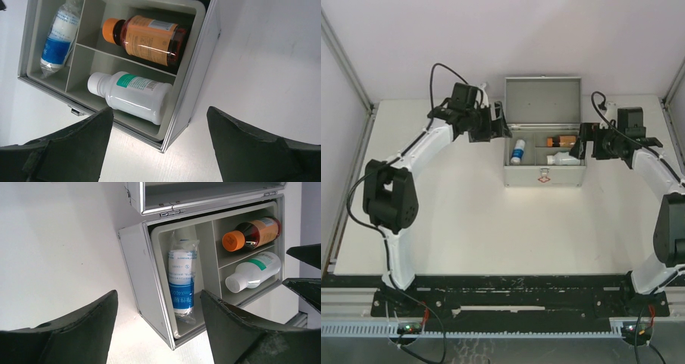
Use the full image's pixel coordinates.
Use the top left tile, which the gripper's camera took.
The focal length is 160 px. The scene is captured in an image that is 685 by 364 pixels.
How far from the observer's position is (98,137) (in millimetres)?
114

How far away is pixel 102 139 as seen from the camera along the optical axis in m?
0.120

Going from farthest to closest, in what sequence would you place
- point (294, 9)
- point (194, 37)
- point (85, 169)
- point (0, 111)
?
point (0, 111)
point (294, 9)
point (194, 37)
point (85, 169)

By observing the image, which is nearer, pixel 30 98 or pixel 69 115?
pixel 69 115

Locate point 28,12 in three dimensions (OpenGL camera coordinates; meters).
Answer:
(-0.193, 0.113, -0.232)

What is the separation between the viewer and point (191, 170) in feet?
0.899

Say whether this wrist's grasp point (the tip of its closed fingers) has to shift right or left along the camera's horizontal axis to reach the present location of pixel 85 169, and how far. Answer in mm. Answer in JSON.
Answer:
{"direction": "left", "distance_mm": 43}

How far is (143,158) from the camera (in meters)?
0.307

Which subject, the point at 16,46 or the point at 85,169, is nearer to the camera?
the point at 85,169

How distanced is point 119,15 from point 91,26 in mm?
44

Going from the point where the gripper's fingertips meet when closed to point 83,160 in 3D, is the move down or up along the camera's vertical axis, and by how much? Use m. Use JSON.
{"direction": "down", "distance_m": 0.022}

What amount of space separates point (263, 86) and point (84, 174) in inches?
9.50

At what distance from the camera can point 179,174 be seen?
11.13 inches

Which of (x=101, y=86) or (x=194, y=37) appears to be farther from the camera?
(x=101, y=86)

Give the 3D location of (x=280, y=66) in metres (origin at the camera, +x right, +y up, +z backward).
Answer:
(0.163, 0.033, -0.222)

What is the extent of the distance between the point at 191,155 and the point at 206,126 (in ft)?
0.191

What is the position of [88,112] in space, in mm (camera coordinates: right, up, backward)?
(-91, -27, -200)

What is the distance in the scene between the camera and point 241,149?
0.088 m

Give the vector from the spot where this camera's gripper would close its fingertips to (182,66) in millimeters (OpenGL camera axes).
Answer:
(21, 41, -7)

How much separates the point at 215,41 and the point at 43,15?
0.261 m

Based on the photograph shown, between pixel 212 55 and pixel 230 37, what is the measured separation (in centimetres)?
3.5

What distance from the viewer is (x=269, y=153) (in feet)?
0.212

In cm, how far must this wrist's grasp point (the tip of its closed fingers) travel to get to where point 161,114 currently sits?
1.8

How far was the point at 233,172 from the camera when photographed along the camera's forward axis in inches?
3.81

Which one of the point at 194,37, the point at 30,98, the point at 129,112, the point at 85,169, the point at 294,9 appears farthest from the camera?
the point at 30,98

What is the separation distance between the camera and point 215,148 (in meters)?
0.128
